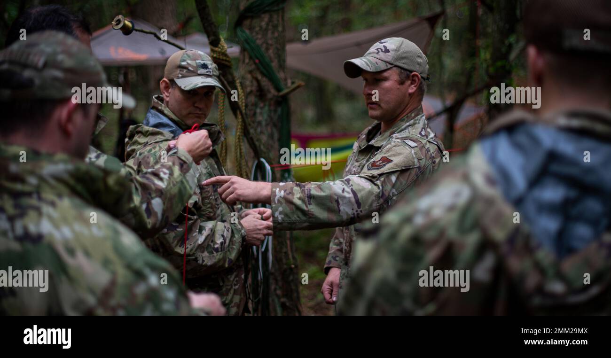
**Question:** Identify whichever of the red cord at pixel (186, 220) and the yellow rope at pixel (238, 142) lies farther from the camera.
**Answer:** the yellow rope

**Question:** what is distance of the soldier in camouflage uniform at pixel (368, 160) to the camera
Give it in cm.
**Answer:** ~254.6cm

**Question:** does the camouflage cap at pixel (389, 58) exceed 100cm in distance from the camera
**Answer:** yes

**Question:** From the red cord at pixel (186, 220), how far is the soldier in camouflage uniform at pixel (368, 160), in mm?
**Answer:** ~629mm

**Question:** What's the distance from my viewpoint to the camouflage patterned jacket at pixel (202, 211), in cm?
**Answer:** ~254.6cm

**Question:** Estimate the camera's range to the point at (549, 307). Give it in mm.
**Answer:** ~1577mm

